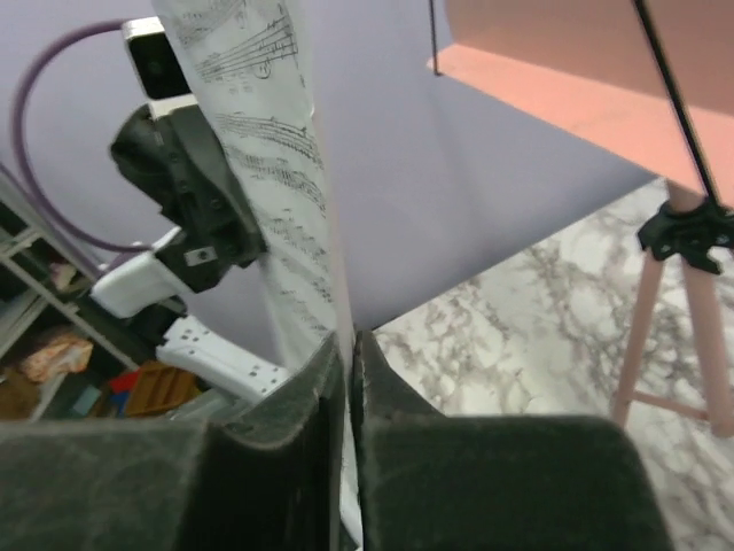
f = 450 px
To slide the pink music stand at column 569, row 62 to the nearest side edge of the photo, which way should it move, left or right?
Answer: right
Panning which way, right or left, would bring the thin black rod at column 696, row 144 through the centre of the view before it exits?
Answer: right
